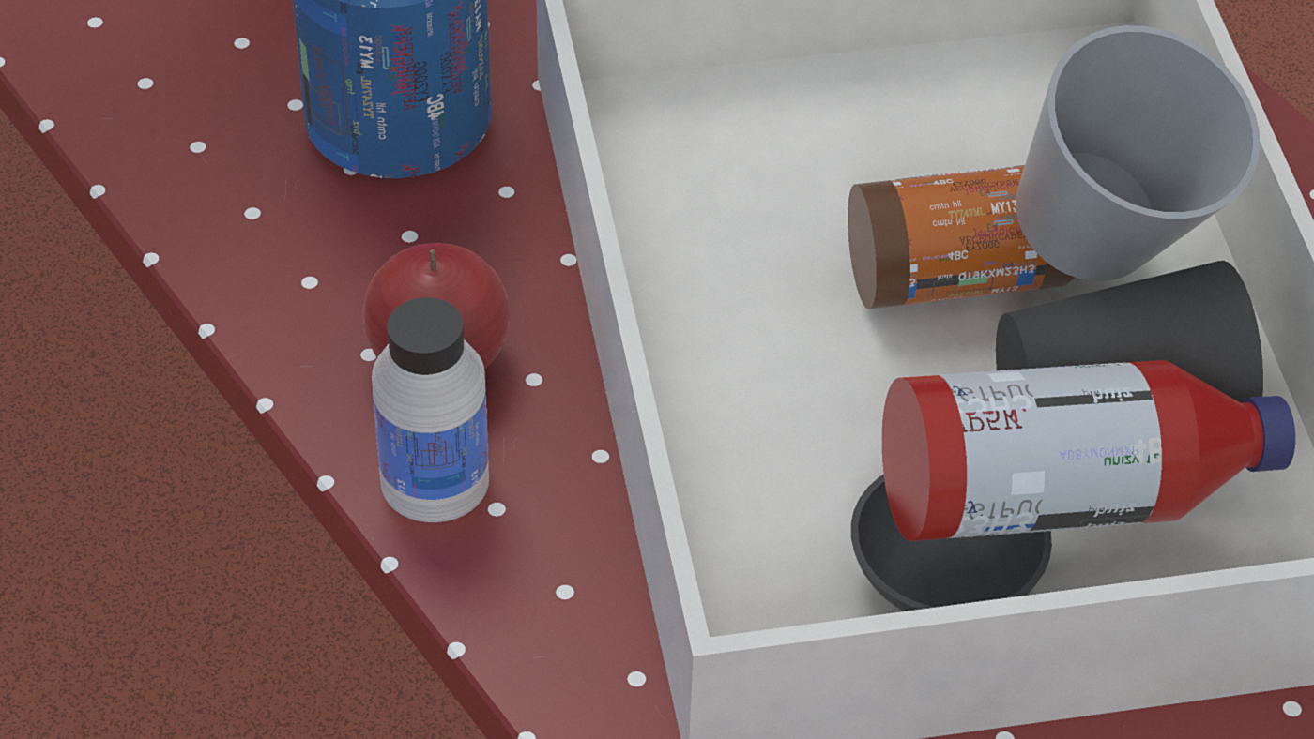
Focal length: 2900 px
how far away is the cup at (1135, 146) from the camera in this shot
[A] 1.25 meters [B] 0.58 meters
A
Estimate the camera's range to the bottle at (942, 239).
[A] 0.28 meters [B] 0.59 meters [C] 2.64 meters [D] 1.25 meters
D
how far away is the surface at (516, 704) from the camera in this shot
[A] 1.99 meters [B] 0.66 meters [C] 0.38 meters [D] 1.14 meters
D
Less than 0.6 meters between the lens and the surface at (435, 587)?
[A] No [B] Yes
A
I'd like the distance from the camera to the surface at (1271, 203).
[A] 1.85 meters [B] 0.85 meters [C] 1.25 meters
C
is the surface at (1119, 710) further away than 0.5 meters from cam
[A] No [B] Yes
B
How much distance separates the camera from the surface at (165, 287)?
[A] 0.25 meters [B] 0.43 meters [C] 0.75 meters [D] 1.29 meters
D
Give me the depth of the surface at (688, 506).
[A] 1.21 meters [B] 0.64 meters [C] 0.34 meters
A
